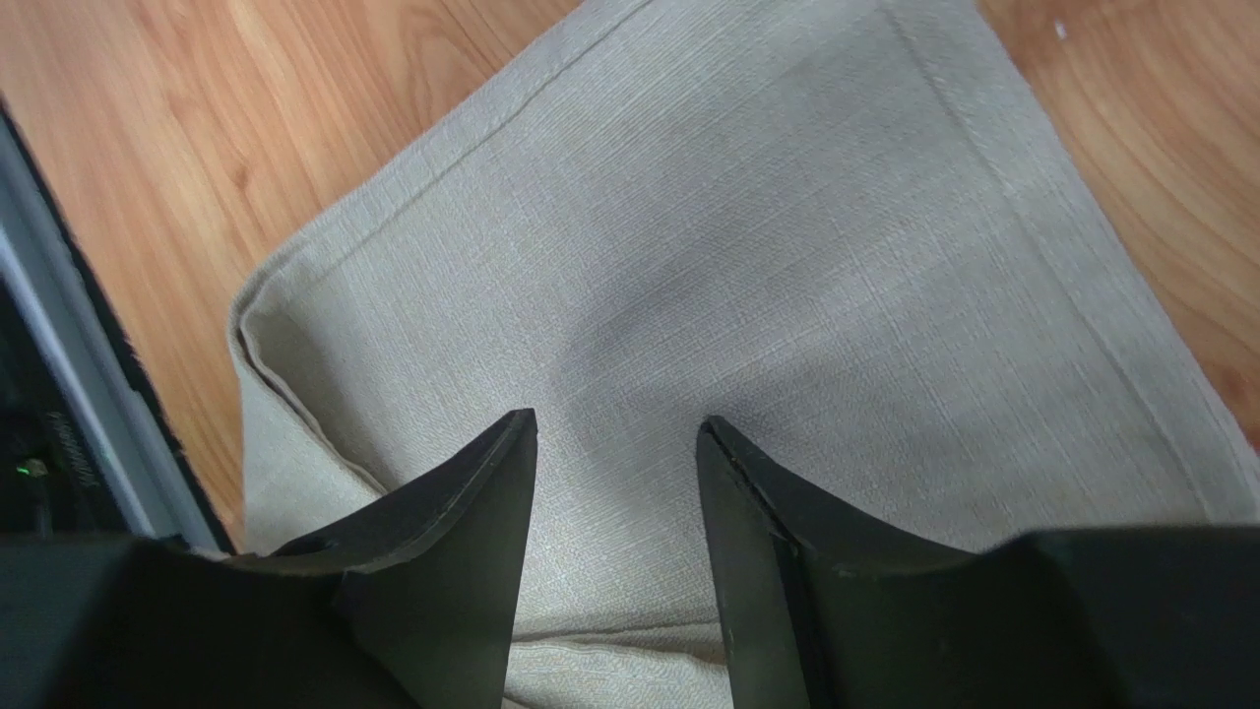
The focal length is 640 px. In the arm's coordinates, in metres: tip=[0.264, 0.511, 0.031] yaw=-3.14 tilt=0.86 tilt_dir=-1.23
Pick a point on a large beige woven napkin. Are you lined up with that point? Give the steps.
Large beige woven napkin: at (745, 218)
Where the gripper would land if lowered vertically: (637, 416)
Gap right in the image ≈ 0.027 m
Gap up in the image ≈ 0.048 m
Image right, in the arm's axes = (cos(yaw), sin(yaw)) = (cos(-3.14), sin(-3.14)) = (-1.000, -0.002)
Image up, in the arm's axes = (-sin(yaw), cos(yaw)) = (0.002, -1.000)
Move = gap right · image right + gap up · image up = 0.027 · (-1.000, -0.002) + 0.048 · (0.002, -1.000) = (-0.027, -0.048) m
Goal = tip + move = (0.264, 0.511) + (-0.027, -0.048) = (0.237, 0.463) m
Length of the move = √((-0.027)² + (-0.048)²) = 0.055 m
Lined up (within 0.02 m)? 0.055 ≥ 0.02, so no
